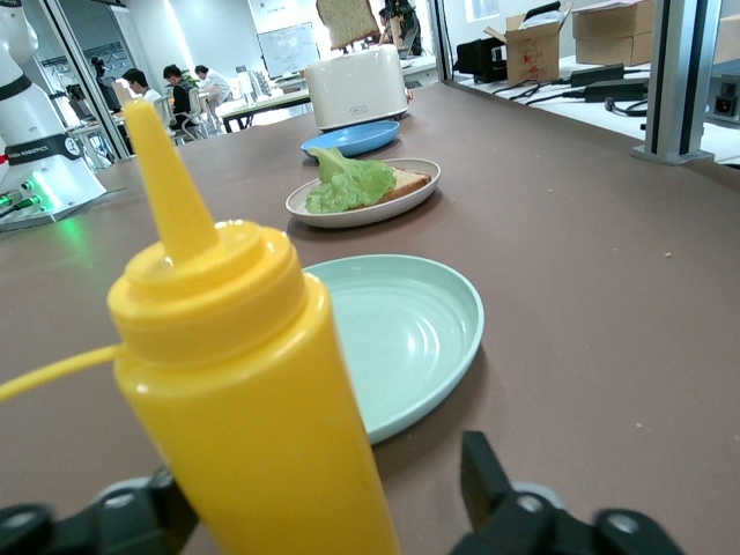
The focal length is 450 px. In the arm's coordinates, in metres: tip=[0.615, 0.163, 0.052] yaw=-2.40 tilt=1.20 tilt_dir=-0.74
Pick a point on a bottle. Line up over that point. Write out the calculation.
Bottle: pixel (244, 394)
Going straight down, the gripper lands at: (376, 531)
Gap right in the image ≈ 0.005 m (measured in the arm's xy plane; from this camera angle, the point appears left of the landing spot)
Gap up in the image ≈ -0.056 m (measured in the arm's xy plane; from this camera angle, the point appears above the landing spot)
Image right, in the arm's axes = (cos(yaw), sin(yaw)) = (cos(-2.40), sin(-2.40)) = (-0.737, -0.675)
Image up, in the arm's axes = (-sin(yaw), cos(yaw)) = (0.675, -0.737)
Move = gap right × image right + gap up × image up = 0.005 × (-0.737, -0.675) + (-0.056) × (0.675, -0.737) = (-0.041, 0.038) m
New position = tip + move = (0.615, 0.163) + (-0.041, 0.038) = (0.574, 0.201) m
Distance to move = √((-0.041)² + 0.038²) = 0.056 m
Lined up to begin with (within 0.02 m)? 0.056 ≥ 0.02, so no
